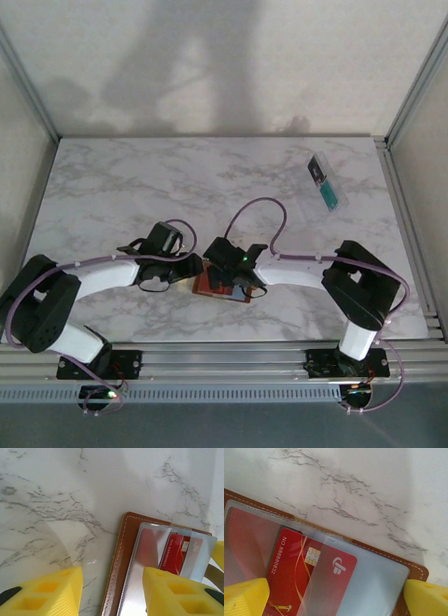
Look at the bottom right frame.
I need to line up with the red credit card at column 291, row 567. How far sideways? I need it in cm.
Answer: 3.1 cm to the left to line up with the red credit card at column 291, row 567.
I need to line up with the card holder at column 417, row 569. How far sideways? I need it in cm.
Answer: 5.7 cm to the right to line up with the card holder at column 417, row 569.
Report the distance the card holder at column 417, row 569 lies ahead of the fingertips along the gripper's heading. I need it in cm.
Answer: The card holder at column 417, row 569 is 0.8 cm ahead.
